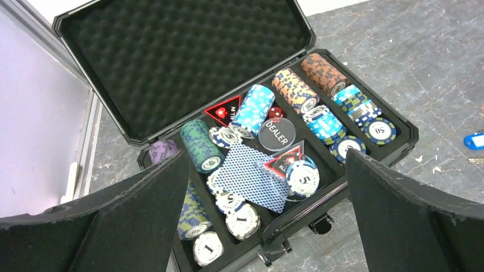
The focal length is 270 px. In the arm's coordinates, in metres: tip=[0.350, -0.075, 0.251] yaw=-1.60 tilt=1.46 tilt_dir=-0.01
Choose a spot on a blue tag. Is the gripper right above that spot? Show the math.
Blue tag: pixel (481, 140)
Going straight down, the gripper lands at: (290, 217)
Gap right in the image: about 0.261 m
Gap up in the image: about 0.113 m
Image right, in the arm's axes = (cos(yaw), sin(yaw)) = (cos(-1.60), sin(-1.60)) = (-0.029, -1.000)
Image up, in the arm's axes = (-sin(yaw), cos(yaw)) = (1.000, -0.029)
Move = gap right * image right + gap up * image up = 0.261 * (-0.029, -1.000) + 0.113 * (1.000, -0.029) = (0.105, -0.264) m
New position = tip + move = (0.350, -0.075) + (0.105, -0.264) = (0.455, -0.339) m
Distance to move = sqrt(0.105^2 + (-0.264)^2) = 0.284 m
Lined up (within 0.02 m)? 0.284 >= 0.02, so no
